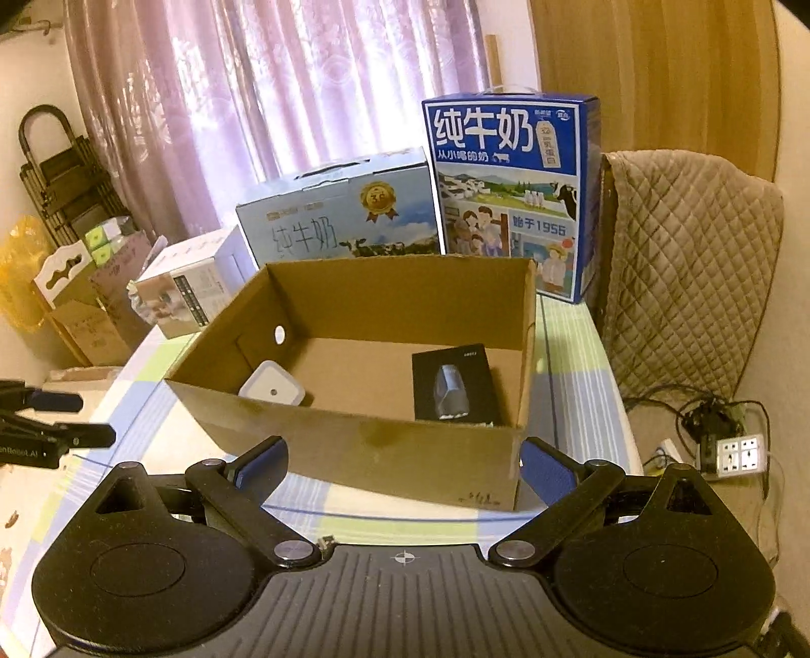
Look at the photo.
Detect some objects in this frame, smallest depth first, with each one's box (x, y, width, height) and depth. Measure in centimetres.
- small black box: [412, 344, 90, 82], 36.4 cm
- dark blue milk carton: [423, 94, 178, 209], 42.3 cm
- beige quilted chair: [596, 150, 187, 248], 47.2 cm
- light blue milk carton: [236, 148, 204, 118], 47.2 cm
- open cardboard box: [169, 256, 366, 254], 50.3 cm
- white cardboard box: [136, 227, 121, 111], 54.1 cm
- open cardboard box: [31, 231, 120, 135], 94.8 cm
- pink curtain: [66, 0, 421, 241], 113.1 cm

